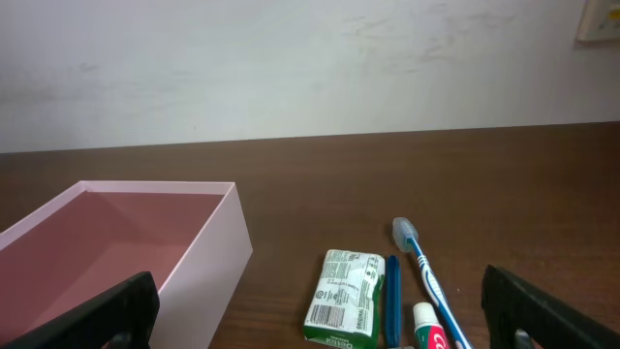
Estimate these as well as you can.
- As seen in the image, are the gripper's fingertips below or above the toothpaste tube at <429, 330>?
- The gripper's fingertips appear above the toothpaste tube at <429, 330> in the image.
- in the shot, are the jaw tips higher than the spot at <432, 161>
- No.
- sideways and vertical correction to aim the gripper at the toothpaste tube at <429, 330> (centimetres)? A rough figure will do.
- Jog 9 centimetres to the right and 13 centimetres down.
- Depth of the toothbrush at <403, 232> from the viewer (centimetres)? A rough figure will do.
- It's roughly 33 centimetres from the lens.
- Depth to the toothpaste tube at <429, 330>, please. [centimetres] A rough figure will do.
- That's 23 centimetres.
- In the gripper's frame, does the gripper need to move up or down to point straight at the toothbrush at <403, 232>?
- To aim directly at the toothbrush at <403, 232>, the end effector must shift, in its own frame, down.
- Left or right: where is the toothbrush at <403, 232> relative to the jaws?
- Hmm, right.
